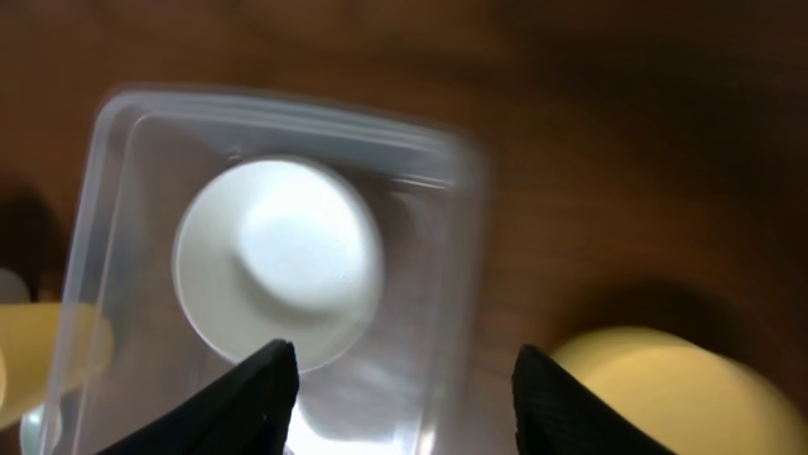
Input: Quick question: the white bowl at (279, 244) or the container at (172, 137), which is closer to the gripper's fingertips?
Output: the white bowl
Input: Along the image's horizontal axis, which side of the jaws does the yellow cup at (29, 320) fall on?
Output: left
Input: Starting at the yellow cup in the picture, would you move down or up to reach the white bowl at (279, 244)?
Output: up
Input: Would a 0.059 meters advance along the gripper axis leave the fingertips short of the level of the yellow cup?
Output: yes
